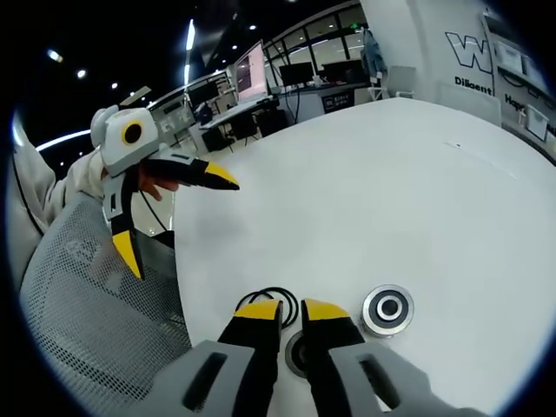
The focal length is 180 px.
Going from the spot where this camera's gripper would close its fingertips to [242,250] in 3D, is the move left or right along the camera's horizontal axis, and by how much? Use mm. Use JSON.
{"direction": "left", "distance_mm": 57}

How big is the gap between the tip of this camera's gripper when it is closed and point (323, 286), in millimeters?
42

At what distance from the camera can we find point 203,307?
0.165 metres

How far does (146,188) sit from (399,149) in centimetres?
45.4

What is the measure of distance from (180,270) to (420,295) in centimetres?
28.0

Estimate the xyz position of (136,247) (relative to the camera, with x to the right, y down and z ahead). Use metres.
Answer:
(-0.143, 0.032, 0.130)

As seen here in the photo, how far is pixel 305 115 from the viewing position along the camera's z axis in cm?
209.1

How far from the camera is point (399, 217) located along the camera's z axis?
186mm

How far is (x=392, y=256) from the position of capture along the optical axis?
154 mm

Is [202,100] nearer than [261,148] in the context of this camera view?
No

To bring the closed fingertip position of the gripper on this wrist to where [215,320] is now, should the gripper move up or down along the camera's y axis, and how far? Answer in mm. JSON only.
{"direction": "down", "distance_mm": 44}

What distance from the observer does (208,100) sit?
2929 millimetres

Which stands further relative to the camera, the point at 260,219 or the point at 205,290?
the point at 260,219

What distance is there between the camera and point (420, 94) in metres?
1.303

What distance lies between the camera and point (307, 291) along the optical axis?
0.156 metres

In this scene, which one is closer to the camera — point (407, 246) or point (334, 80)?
point (407, 246)

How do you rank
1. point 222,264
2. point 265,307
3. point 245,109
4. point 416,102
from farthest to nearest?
point 416,102 > point 245,109 > point 222,264 > point 265,307

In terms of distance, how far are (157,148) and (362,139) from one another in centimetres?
39.6

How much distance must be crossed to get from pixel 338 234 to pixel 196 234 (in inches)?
8.26

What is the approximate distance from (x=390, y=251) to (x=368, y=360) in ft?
0.450

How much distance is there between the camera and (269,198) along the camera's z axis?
28.3 centimetres

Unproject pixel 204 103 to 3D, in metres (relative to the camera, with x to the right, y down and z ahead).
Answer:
(-1.681, -2.241, 3.005)

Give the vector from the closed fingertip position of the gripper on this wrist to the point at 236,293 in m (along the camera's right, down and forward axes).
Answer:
(-0.055, 0.020, 0.046)

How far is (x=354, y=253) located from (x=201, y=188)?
0.354 meters

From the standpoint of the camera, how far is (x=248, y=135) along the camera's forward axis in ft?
11.219

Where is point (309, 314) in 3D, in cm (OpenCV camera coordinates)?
(1.2, 5.2, 8.4)

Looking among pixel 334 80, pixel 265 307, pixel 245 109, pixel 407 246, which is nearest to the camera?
pixel 265 307
